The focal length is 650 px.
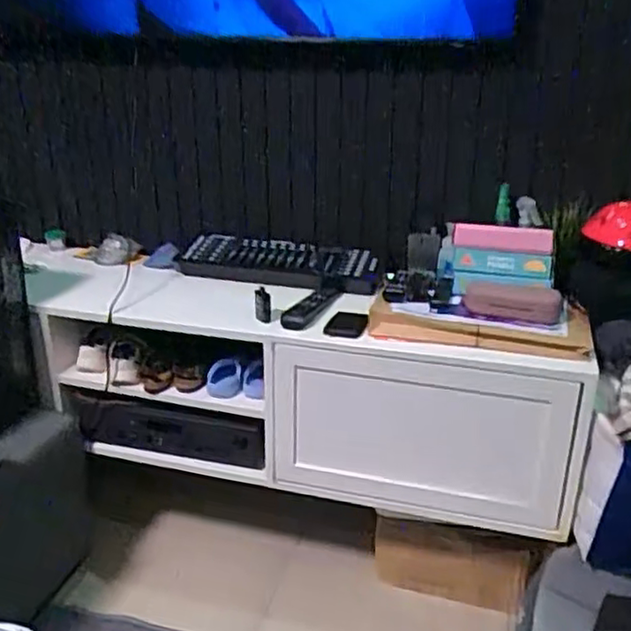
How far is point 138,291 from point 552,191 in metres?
0.93

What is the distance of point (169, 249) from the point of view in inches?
62.59

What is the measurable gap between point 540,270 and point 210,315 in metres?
0.63

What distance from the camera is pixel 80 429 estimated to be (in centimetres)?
142.3

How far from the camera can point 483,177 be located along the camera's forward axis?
1.36 meters

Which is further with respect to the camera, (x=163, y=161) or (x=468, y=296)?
(x=163, y=161)

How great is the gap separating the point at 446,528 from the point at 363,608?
29.3cm

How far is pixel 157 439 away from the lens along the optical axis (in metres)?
1.38

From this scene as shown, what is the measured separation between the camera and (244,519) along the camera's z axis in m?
1.63

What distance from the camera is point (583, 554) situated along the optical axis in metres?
1.15

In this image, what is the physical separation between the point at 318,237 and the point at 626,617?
3.594 ft

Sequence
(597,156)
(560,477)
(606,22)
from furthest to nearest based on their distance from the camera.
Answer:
(597,156), (560,477), (606,22)

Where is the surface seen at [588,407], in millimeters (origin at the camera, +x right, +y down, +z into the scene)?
(456, 154, 1083)

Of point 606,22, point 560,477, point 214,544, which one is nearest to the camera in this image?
point 606,22

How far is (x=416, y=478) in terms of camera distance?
4.023ft

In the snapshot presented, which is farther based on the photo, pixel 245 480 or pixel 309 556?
pixel 309 556

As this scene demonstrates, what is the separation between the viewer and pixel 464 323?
1.16 metres

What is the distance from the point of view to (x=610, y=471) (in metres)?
1.07

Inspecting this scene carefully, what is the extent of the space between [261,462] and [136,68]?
90.5cm

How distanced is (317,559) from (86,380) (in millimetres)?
690

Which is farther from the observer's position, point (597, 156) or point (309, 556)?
point (309, 556)

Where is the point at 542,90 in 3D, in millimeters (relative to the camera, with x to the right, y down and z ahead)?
(376, -373, 1075)

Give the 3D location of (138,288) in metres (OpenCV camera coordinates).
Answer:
(-0.401, -0.062, 1.490)
